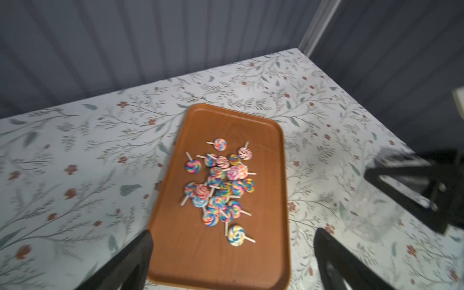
From the tips of the fingers, how far forward along the approach axis is the brown tray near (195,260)? Reply in plain English.
The brown tray lies ahead of the gripper tips, along the gripper axis, by 0.077m.
To grab the brown tray, do I steer left or right? Reply in plain English.
To grasp the brown tray, the jaws have to slide left.
left or right of the jaws: the floral table cover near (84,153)
Reply in plain English.
Aligning the TCP with the floral table cover requires a shift to the left.
What up/down adjustment of the end effector, in its own frame, centers it on the brown tray? Reply in plain English.
In the gripper frame, the brown tray's up/down displacement from the approach line is 0.159m down.
